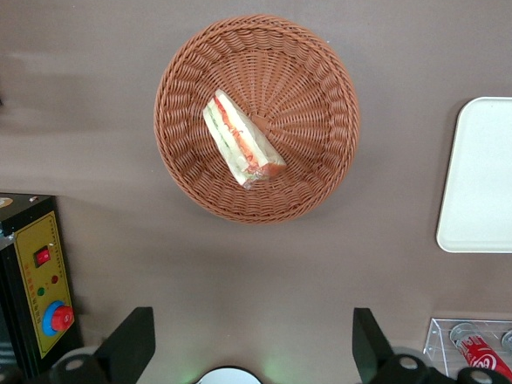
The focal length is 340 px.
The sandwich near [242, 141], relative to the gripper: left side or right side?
left

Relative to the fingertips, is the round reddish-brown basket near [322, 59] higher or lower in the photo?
higher

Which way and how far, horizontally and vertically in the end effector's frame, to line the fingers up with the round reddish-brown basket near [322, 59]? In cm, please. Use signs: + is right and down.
[6.9, -19.6]

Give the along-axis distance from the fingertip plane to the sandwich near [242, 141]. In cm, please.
30.1

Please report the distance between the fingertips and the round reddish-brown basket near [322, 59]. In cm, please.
38.8

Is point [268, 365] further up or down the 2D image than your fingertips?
down

